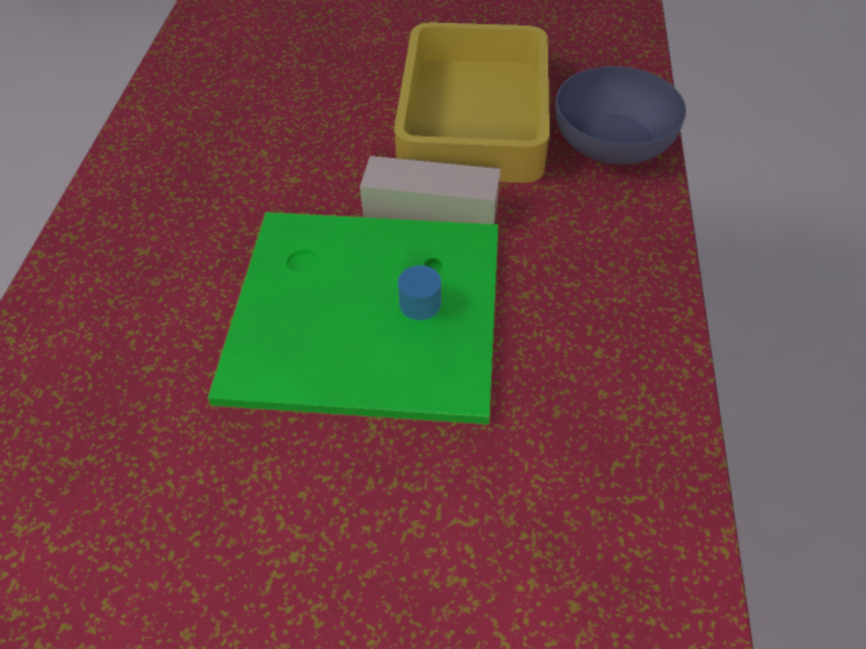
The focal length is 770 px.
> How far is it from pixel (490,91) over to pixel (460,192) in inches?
7.2in
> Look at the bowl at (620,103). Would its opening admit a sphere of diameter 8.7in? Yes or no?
no
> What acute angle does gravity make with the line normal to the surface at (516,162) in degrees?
90 degrees
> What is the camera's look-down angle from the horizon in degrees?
52 degrees
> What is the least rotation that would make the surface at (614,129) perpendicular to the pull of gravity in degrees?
0 degrees
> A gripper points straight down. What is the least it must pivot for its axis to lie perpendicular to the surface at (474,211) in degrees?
90 degrees
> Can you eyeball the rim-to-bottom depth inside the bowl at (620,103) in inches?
1.4in
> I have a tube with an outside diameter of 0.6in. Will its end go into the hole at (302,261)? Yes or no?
yes
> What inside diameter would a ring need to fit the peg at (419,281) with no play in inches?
1.2in
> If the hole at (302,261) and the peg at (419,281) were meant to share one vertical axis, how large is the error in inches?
4.0in
